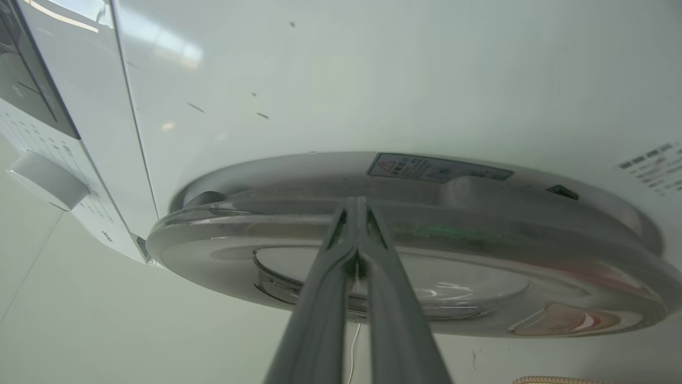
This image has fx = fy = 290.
In this photo, does point (517,71) lie less than 0.04 meters from the point the shot was taken from? Return a boolean.
Answer: False
Does point (480,54) fall at a range of less than 0.2 meters from the camera? Return a boolean.
Answer: True
how much farther is point (168,205) compared to point (345,16)
Give it in m. Just the number.
Answer: 0.135
Going by depth from the camera, is point (172,168) the nearer one relative to point (527,97)? Return a boolean.
Answer: False
How far from point (527,97) is point (168,205)? Give it in m. Just the number.
Answer: 0.242
What is the distance between the camera and point (527,113)? Give it in m. Just the number.
Answer: 0.114
